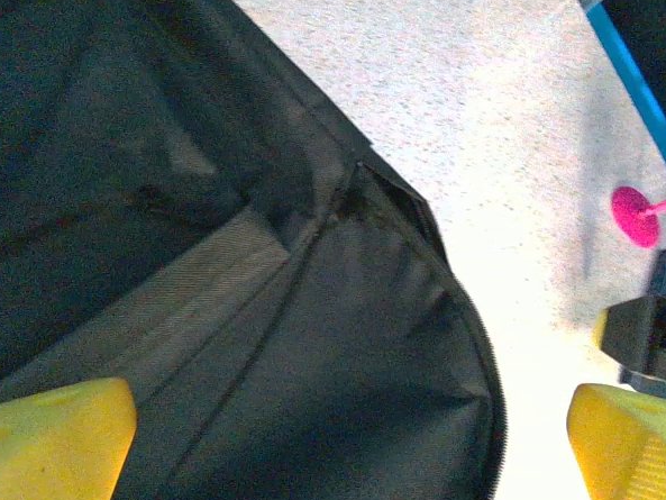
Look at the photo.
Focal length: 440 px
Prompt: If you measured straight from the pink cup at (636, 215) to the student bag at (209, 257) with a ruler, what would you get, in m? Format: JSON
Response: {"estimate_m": 0.485}

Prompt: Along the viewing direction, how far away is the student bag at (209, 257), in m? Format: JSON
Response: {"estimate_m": 0.201}

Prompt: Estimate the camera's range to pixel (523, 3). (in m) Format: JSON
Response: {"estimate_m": 0.540}

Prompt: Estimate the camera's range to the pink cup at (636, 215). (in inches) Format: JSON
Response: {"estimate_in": 18.8}

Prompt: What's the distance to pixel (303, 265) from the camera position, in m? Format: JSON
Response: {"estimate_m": 0.249}

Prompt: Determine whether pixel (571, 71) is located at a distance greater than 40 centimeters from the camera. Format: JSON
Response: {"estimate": true}

